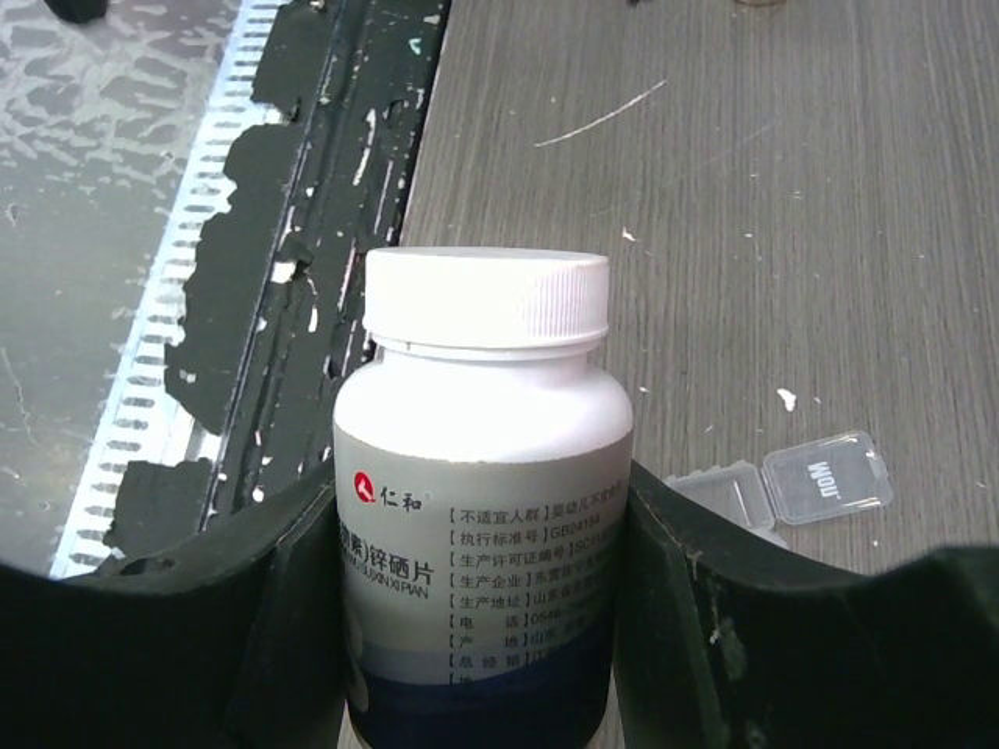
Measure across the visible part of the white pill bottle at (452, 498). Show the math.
Physical size ≈ 4.5 cm
Opposite edges: (337, 498), (625, 498)
Apparent size = 625 - 337 = 288 px
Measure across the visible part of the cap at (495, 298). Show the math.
Physical size ≈ 3.6 cm
Opposite edges: (366, 295), (606, 301)
Apparent size = √((606 - 366)² + (301 - 295)²) = 240 px
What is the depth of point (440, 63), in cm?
34.7
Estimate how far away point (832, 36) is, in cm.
32.5
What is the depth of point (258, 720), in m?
0.078
